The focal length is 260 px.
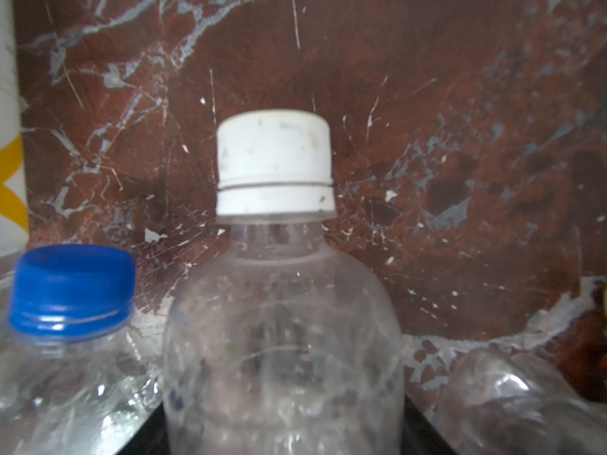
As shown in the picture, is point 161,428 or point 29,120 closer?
point 161,428

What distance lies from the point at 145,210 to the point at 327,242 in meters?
0.08

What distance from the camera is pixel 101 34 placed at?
0.308 ft

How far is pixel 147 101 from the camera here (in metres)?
0.10

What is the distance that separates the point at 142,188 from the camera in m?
0.10

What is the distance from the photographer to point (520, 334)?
4.53 inches

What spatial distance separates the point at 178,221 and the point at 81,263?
0.117 ft

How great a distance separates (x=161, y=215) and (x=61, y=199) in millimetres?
42

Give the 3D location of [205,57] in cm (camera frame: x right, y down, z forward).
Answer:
(-3.8, -6.2, 9.7)

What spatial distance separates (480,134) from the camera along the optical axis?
0.350 feet

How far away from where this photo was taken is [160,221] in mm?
102

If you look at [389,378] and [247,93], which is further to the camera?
[247,93]

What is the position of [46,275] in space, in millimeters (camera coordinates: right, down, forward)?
(-71, 12, 65)

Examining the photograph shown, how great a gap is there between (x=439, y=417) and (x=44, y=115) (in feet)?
0.66

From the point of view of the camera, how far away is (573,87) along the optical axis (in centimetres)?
10.7

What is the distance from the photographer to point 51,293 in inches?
2.55

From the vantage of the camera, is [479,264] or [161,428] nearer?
[161,428]

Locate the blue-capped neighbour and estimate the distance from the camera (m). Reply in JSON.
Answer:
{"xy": [71, 291], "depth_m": 0.067}

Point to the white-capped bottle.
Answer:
(274, 315)
